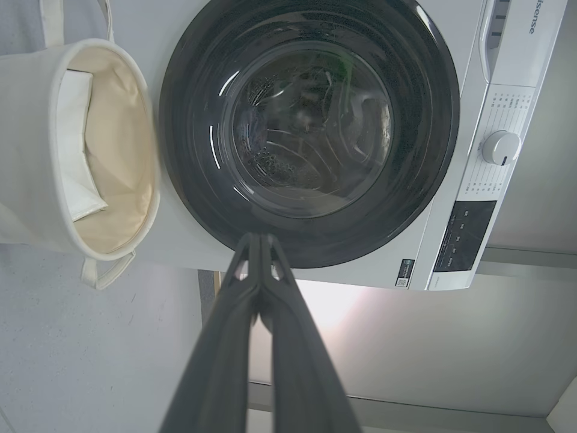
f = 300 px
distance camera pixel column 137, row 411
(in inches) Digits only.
40.2
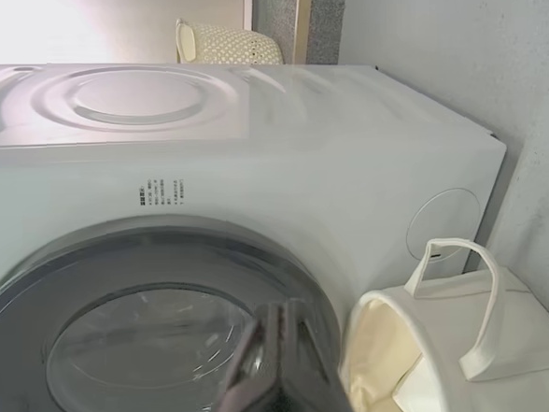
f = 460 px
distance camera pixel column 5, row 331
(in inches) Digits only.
19.6
